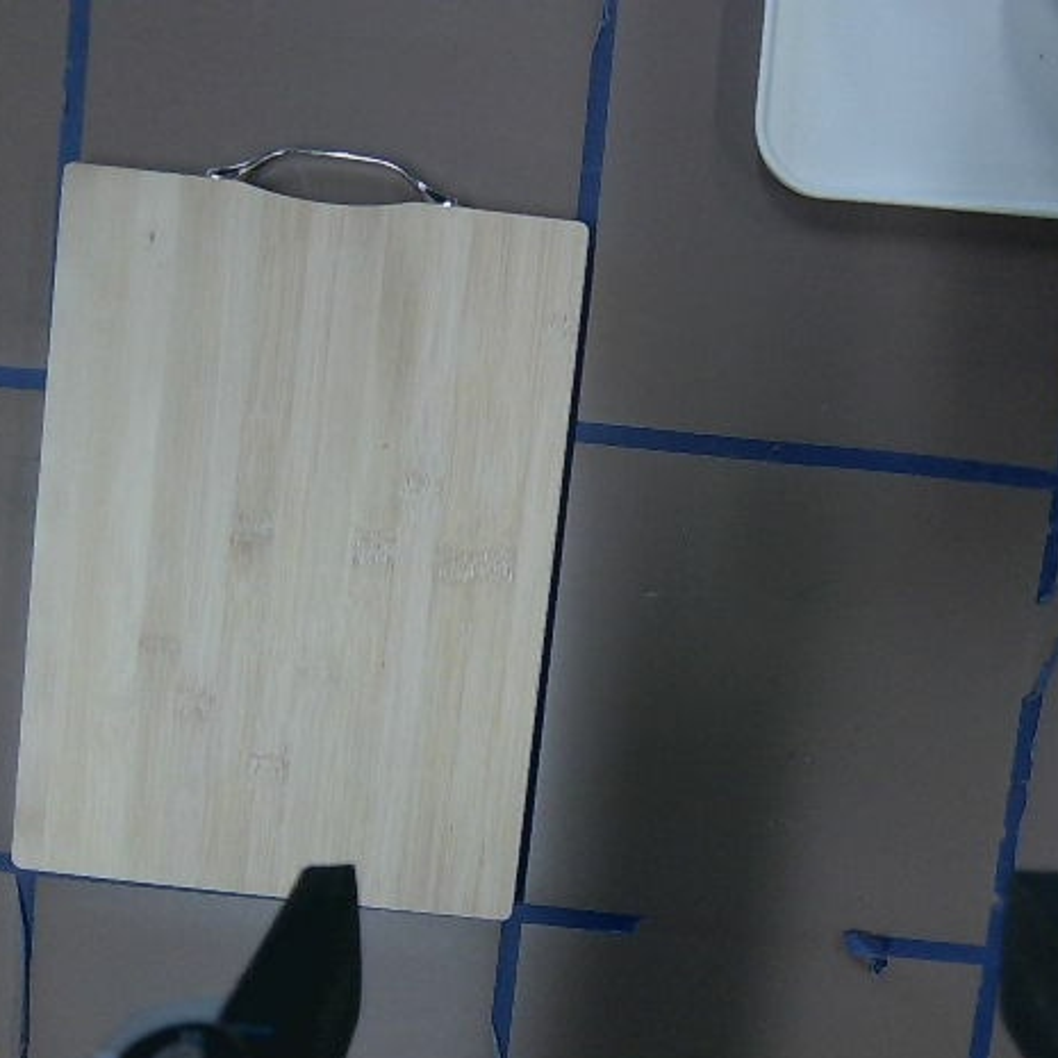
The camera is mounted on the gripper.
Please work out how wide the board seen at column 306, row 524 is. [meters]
About 0.246 m across.
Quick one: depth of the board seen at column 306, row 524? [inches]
Its depth is about 19.8 in.
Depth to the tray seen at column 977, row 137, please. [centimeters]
It's 48.8 cm away.
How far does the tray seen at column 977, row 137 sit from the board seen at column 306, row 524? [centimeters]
About 36.2 cm apart.
